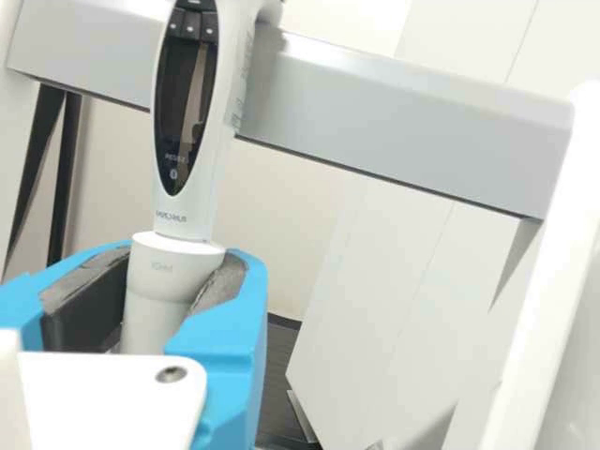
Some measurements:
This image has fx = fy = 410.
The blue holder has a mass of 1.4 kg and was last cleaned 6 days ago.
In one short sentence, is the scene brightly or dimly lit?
The scene is brightly lit.
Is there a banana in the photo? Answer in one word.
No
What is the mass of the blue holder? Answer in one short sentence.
The blue holder has a mass of 1.4 kg.
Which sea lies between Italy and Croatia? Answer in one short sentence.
The Adriatic Sea lies between Italy and Croatia.
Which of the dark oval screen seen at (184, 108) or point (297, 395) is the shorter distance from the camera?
the dark oval screen seen at (184, 108)
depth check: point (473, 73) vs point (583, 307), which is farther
point (473, 73)
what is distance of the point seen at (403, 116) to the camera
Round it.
17 centimeters
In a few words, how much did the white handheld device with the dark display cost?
Can't tell from the photo.
